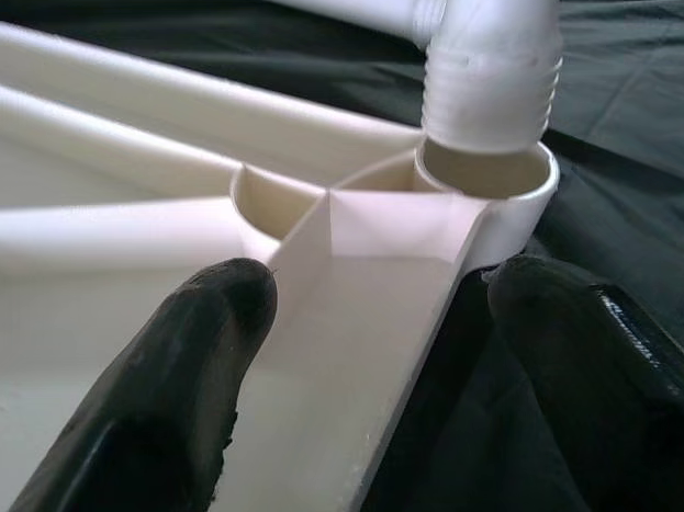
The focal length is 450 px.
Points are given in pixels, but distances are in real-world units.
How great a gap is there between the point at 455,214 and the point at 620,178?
14.5 centimetres

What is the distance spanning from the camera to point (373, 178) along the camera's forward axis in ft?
0.693

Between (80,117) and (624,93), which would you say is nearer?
(80,117)

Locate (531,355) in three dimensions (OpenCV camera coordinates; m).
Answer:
(0.036, 0.019, 0.084)

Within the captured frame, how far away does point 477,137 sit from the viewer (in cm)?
19.6

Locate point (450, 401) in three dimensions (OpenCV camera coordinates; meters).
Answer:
(0.041, 0.055, 0.167)

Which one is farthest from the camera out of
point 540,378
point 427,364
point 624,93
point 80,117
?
point 624,93

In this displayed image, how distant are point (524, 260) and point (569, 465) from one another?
1.52 inches

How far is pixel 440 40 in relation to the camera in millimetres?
185

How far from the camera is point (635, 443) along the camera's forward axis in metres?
0.061

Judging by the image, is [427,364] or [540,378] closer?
[540,378]

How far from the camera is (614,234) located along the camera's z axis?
230 millimetres

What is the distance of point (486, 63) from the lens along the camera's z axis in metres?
0.174

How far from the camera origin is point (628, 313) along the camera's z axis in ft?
0.220

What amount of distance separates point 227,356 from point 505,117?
0.534 ft

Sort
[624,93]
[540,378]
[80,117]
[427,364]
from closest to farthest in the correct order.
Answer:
[540,378]
[427,364]
[80,117]
[624,93]

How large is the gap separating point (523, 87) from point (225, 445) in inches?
6.68

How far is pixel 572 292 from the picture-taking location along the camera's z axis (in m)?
0.075

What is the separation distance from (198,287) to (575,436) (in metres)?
0.067

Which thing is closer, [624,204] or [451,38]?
[451,38]

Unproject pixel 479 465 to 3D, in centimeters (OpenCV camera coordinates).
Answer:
(4.6, 7.1, 14.9)

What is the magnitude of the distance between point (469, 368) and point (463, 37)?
0.132 meters

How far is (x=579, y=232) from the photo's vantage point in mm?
231
